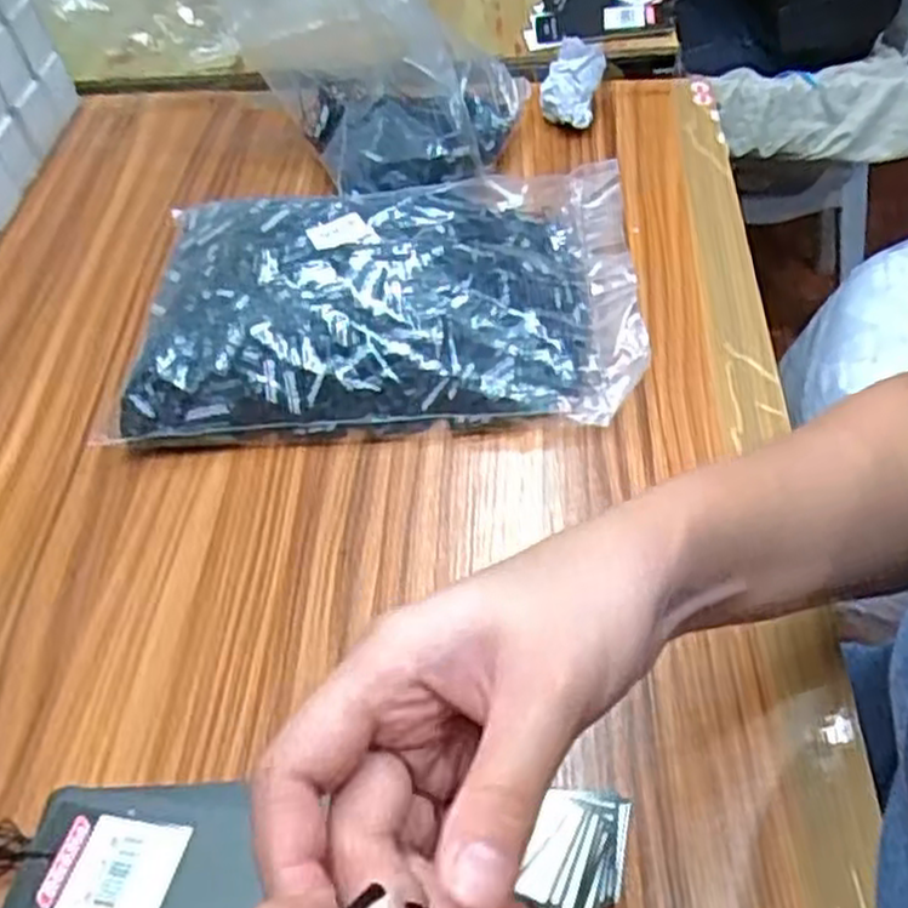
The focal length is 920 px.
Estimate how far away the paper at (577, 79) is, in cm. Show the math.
Edge pixels: (582, 41), (559, 126)
Actual size ≈ 6.6 cm
Size in pixels = √((582 - 559)² + (126 - 41)²) = 88 px
Distance = focal length · actual size / size in pixels = 920 · 6.6 / 88 = 69.0 cm
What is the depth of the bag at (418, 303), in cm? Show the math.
Edge pixels: (121, 388), (647, 331)
Actual size ≈ 30.6 cm
Size in pixels = √((647 - 121)² + (388 - 331)²) = 529 px
Distance = focal length · actual size / size in pixels = 920 · 30.6 / 529 = 53.2 cm
